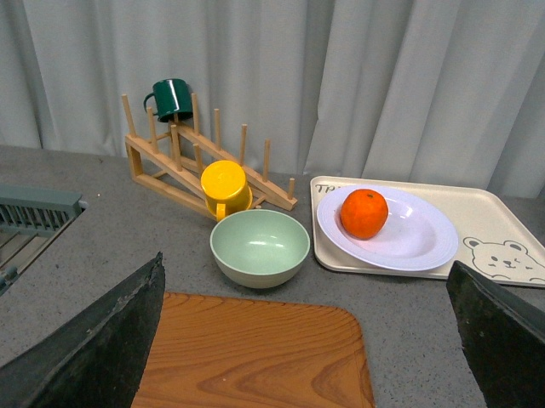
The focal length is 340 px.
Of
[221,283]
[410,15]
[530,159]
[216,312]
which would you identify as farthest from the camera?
[530,159]

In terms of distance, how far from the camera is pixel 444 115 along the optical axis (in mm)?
657

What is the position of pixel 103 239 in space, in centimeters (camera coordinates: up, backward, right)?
(-4.8, -53.7, -26.8)

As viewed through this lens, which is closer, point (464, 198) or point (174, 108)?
point (174, 108)

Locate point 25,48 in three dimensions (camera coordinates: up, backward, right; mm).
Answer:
(325, -678, -497)

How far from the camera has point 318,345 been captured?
1.261 ft

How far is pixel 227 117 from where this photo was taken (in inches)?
27.38

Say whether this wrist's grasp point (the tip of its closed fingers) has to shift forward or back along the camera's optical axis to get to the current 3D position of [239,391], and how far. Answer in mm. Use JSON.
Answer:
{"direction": "forward", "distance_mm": 235}

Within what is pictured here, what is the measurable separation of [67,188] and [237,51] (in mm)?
420

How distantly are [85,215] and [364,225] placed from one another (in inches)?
18.56

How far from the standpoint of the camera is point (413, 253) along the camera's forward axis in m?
0.55

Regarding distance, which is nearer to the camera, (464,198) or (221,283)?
(221,283)

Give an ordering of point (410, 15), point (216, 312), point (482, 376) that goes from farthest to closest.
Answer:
point (410, 15) > point (216, 312) > point (482, 376)

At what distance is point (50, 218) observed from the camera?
0.63m

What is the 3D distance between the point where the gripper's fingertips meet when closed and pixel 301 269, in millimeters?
410

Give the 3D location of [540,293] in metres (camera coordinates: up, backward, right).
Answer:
(-0.125, -0.496, 0.395)

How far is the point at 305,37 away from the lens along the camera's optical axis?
59.5 centimetres

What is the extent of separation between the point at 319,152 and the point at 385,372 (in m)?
0.46

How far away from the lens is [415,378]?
0.36 meters

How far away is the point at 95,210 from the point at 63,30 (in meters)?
0.35

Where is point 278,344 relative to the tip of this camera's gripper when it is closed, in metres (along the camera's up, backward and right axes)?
(-0.134, -0.280, -0.004)

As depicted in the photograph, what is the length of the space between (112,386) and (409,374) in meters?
0.38

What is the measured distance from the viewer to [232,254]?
0.49 metres

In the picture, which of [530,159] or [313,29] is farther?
[530,159]

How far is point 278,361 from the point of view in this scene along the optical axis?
0.36 metres

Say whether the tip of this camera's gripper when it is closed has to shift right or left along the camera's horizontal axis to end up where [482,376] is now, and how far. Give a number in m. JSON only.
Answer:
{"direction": "right", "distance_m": 0.042}

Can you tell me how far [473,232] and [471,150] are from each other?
0.18 metres
